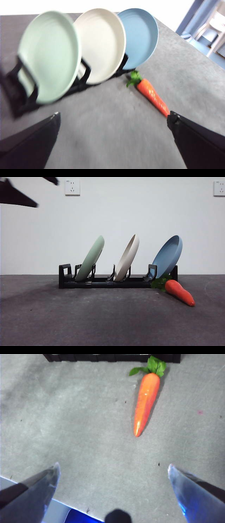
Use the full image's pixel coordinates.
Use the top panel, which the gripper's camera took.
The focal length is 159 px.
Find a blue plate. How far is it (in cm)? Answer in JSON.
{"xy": [140, 35], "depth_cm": 52.7}
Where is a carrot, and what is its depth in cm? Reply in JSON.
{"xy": [152, 96], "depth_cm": 48.8}
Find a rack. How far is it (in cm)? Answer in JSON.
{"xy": [20, 102], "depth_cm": 35.2}
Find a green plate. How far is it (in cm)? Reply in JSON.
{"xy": [49, 56], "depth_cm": 38.3}
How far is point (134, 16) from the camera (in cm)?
53.2
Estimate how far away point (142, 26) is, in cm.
52.5
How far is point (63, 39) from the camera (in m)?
0.36
